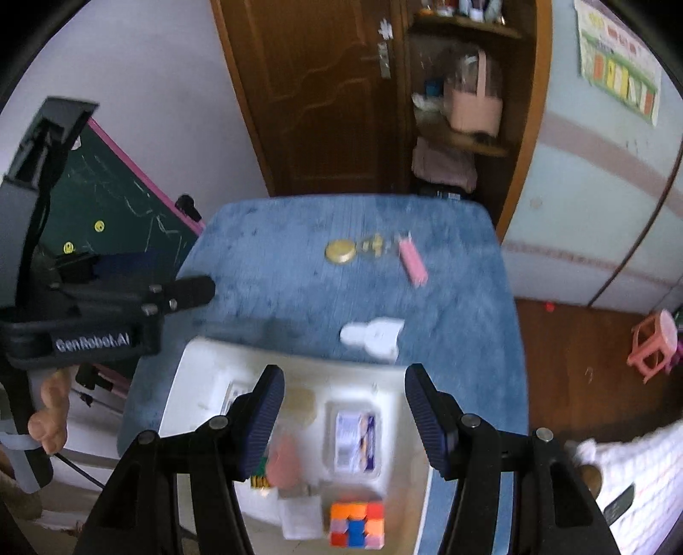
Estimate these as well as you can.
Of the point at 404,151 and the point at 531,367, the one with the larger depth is the point at 404,151.
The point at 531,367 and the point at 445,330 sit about 90.7 cm from each other.
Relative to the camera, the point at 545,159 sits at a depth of 53.7 cm.
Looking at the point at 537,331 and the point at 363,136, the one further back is the point at 363,136.
